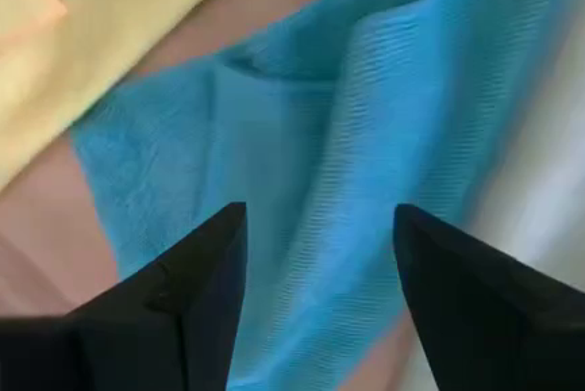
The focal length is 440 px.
Question: The gripper should point straight at the teal towel seen at <338, 119>. How far must it move in each in-plane direction?
Answer: 0.007 m to the right and 0.008 m up

